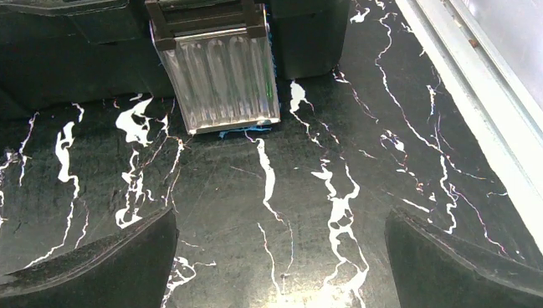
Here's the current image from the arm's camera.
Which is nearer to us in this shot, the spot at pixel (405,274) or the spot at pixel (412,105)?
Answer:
the spot at pixel (405,274)
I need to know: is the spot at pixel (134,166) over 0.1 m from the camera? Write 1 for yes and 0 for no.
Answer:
1
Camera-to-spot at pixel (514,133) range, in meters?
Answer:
about 0.261 m
